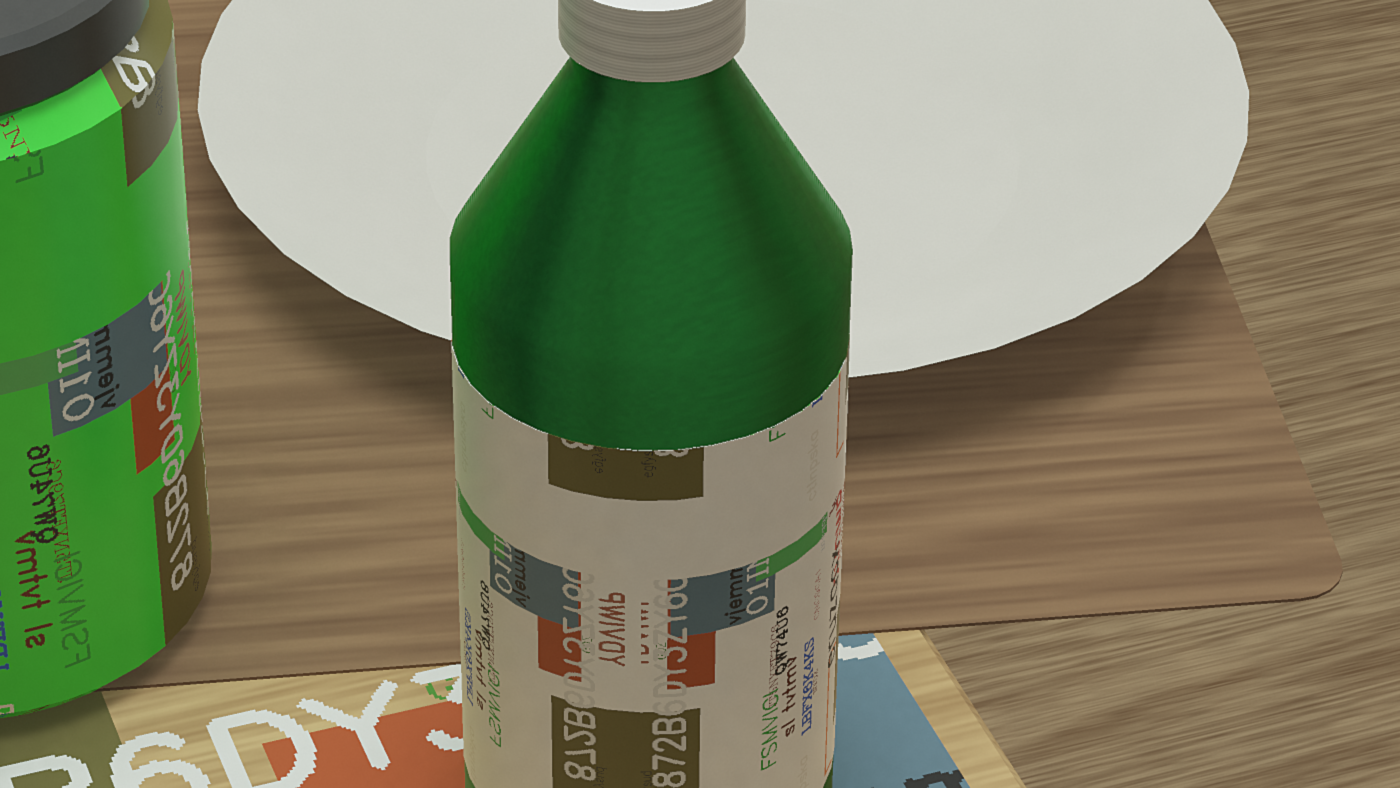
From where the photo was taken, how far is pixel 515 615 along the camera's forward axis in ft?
2.357

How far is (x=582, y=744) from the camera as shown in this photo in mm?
727

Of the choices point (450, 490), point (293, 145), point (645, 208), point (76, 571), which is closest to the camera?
point (645, 208)

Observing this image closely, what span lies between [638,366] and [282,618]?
0.164 m

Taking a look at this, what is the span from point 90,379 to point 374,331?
14.8cm

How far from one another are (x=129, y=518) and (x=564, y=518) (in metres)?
0.113

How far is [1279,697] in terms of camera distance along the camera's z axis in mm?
1837

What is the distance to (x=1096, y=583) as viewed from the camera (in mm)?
829

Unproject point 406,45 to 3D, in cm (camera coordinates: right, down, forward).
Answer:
(-6.7, -8.0, 97.0)

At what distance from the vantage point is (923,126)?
0.954 meters

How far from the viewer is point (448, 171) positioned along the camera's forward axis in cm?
93.7

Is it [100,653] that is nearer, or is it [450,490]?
[100,653]

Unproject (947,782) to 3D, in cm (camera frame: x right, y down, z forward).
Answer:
(4.6, 7.2, 78.2)

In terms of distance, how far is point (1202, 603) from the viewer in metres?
0.824

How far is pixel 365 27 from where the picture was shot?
96.8cm

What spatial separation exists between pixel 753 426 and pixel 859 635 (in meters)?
0.134

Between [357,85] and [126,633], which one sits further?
[357,85]

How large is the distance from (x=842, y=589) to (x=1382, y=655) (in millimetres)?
1072

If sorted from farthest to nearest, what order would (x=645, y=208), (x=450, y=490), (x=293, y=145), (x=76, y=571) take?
1. (x=293, y=145)
2. (x=450, y=490)
3. (x=76, y=571)
4. (x=645, y=208)

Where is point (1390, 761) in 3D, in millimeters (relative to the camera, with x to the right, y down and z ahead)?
(293, 156, 1804)

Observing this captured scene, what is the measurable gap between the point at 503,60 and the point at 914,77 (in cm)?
9.4

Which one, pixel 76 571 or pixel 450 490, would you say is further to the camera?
pixel 450 490

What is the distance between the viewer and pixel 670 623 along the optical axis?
2.325 feet
